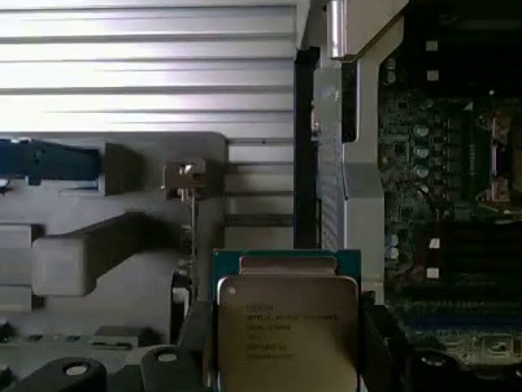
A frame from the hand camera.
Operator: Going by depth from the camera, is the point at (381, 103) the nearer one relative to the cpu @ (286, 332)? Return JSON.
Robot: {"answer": false}
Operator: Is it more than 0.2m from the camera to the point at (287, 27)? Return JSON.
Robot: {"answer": true}
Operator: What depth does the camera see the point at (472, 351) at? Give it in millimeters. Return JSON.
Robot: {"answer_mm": 377}
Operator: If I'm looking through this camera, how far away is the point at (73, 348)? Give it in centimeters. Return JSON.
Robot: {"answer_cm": 37.6}
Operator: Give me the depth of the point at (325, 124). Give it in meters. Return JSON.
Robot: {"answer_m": 0.298}
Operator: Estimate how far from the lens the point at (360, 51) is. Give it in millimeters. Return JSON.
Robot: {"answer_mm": 221}
